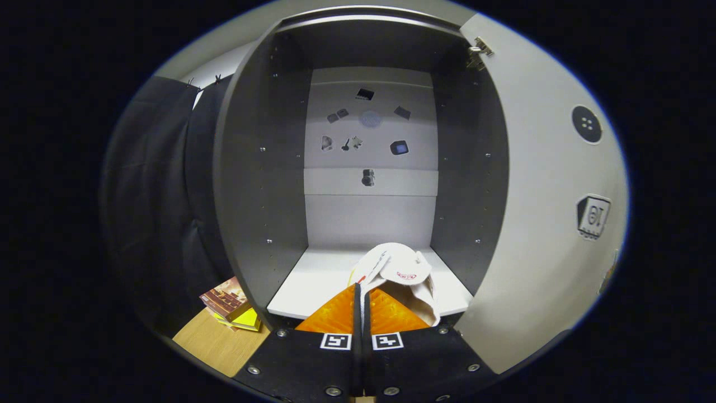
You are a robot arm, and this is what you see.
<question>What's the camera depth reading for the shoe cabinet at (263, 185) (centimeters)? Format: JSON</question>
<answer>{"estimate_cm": 24.6}</answer>
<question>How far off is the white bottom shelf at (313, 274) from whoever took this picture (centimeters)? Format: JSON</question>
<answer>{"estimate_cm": 33.8}</answer>
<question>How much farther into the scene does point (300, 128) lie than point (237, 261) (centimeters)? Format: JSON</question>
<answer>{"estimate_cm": 20.6}</answer>
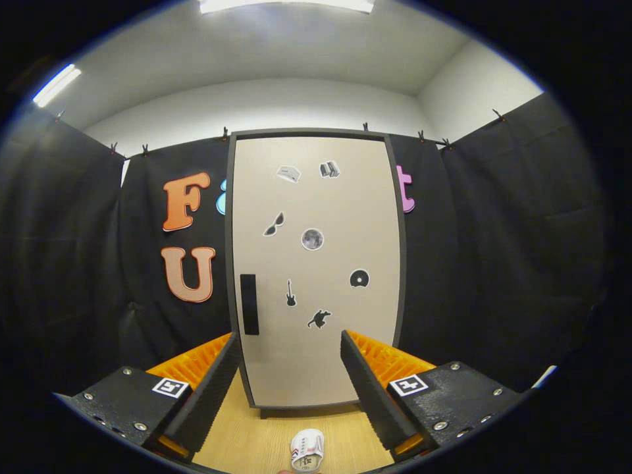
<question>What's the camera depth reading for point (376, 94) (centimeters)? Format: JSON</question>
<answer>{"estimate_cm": 128.2}</answer>
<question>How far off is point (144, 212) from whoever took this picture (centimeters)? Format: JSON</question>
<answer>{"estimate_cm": 86.6}</answer>
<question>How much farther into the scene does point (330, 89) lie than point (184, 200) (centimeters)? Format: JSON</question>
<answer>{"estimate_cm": 31.5}</answer>
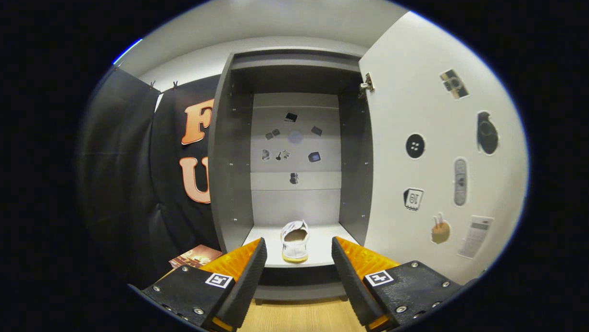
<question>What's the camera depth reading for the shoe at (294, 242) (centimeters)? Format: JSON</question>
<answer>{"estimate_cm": 32.3}</answer>
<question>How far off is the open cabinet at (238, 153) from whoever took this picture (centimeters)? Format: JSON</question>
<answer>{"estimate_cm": 43.2}</answer>
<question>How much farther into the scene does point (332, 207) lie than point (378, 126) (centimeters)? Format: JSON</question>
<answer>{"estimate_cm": 29.8}</answer>
